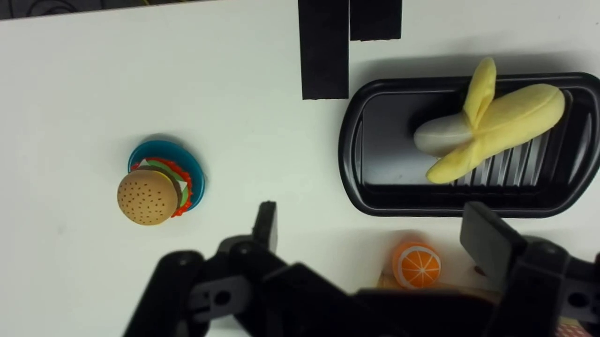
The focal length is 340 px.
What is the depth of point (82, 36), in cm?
37.9
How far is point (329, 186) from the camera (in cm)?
41.6
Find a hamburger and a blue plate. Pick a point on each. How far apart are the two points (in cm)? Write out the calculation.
Hamburger: at (155, 187), depth ~ 37.3 cm
Blue plate: at (161, 149), depth ~ 40.8 cm
Difference across the image ~ 4.5 cm
Depth difference = 40.8 - 37.3 = 3.5 cm
Total distance = sqrt(difference across the image**2 + depth difference**2) = sqrt(4.5**2 + 3.5**2) = 5.7 cm
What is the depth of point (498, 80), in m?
0.336
